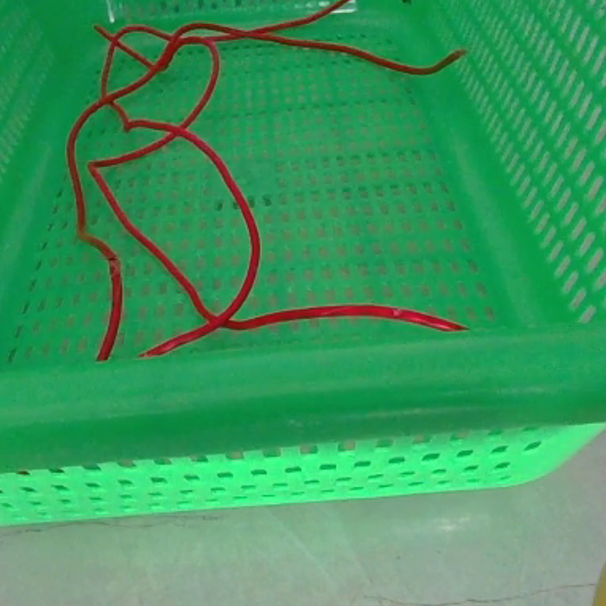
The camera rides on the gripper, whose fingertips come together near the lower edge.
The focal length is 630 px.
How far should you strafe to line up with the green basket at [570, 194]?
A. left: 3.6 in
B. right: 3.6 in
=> B
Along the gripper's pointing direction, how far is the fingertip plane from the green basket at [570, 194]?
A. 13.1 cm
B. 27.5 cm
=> A
